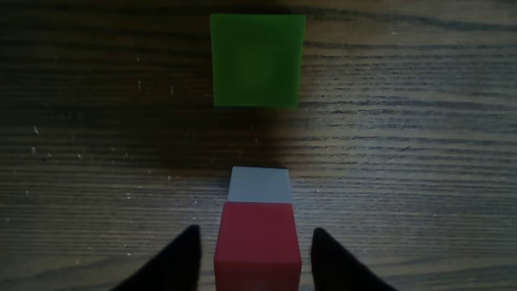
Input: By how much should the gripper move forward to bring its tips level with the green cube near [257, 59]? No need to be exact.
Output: Approximately 1 cm.
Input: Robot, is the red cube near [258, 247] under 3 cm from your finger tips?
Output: Yes.
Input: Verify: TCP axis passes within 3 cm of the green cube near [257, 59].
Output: No.
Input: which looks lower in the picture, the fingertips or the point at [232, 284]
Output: In the picture, the point at [232, 284] appears lower than the fingertips.
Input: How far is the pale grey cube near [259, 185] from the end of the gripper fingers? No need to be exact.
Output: The gap is 2 cm.
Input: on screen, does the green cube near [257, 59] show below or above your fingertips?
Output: In the camera image, the green cube near [257, 59] is above the fingertips.
